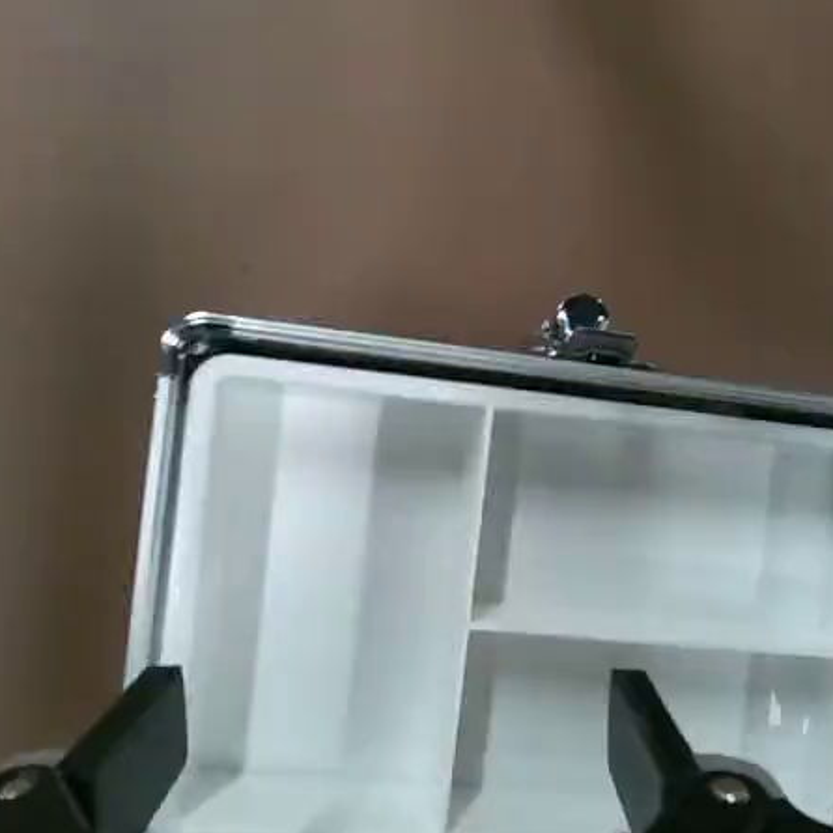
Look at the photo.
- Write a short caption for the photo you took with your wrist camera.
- Open case with empty white compartments
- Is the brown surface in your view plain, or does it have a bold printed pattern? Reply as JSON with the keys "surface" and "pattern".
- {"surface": "brown", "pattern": "plain"}
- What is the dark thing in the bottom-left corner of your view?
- one of my gripper's fingers
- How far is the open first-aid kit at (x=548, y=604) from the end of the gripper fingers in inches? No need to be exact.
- 4 inches
